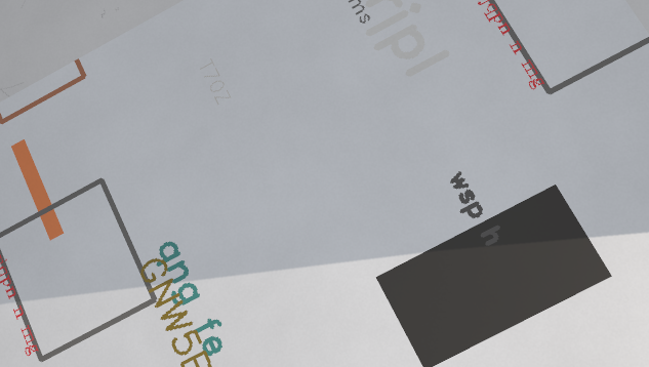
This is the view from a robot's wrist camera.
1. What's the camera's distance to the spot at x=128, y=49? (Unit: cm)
It's about 24.8 centimeters away.
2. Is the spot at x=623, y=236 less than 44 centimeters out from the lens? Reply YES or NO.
YES
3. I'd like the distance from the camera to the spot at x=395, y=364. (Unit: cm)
I'd estimate 21.8 centimeters.
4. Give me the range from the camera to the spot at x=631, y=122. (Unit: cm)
It's 22.4 centimeters away.
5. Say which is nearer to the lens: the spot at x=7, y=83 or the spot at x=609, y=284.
the spot at x=609, y=284
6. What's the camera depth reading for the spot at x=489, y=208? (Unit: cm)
I'd estimate 22.4 centimeters.
